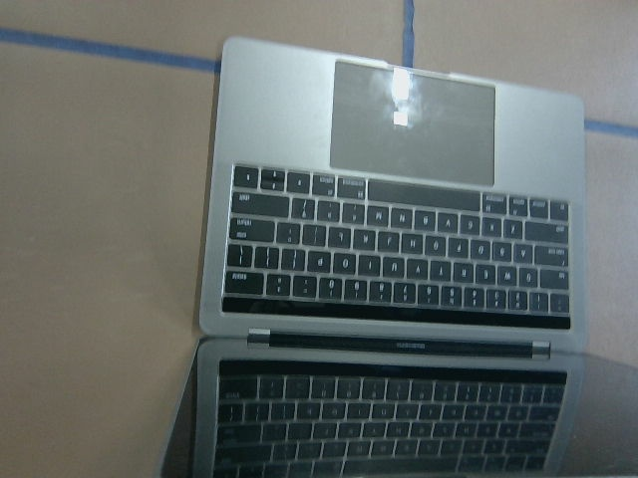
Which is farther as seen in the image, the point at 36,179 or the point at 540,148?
the point at 540,148

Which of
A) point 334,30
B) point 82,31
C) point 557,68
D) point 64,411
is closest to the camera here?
point 64,411

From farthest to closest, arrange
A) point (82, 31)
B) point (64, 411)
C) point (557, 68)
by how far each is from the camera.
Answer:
1. point (557, 68)
2. point (82, 31)
3. point (64, 411)

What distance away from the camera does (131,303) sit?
315 millimetres

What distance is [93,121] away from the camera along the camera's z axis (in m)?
0.323

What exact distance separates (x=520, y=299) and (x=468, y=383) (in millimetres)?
114

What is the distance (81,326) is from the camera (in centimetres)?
30.8

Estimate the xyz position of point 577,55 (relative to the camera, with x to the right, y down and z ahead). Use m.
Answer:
(0.232, -0.167, 0.414)

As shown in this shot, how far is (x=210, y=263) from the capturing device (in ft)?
1.054

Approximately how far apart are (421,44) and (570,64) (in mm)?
143

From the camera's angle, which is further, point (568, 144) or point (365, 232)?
point (568, 144)

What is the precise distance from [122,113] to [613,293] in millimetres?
419

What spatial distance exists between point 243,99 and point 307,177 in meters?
0.074

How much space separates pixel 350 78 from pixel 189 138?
0.428 feet

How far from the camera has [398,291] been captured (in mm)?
346

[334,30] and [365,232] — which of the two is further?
[334,30]

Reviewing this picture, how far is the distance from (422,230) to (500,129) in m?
0.111

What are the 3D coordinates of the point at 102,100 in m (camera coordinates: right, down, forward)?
(-0.153, -0.100, 0.326)

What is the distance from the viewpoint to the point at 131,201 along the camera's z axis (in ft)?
1.059

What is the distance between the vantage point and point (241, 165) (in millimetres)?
334

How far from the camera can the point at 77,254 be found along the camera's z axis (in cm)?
31.2

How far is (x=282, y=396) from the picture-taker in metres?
0.242

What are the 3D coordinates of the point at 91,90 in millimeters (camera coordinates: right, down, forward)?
(-160, -107, 325)
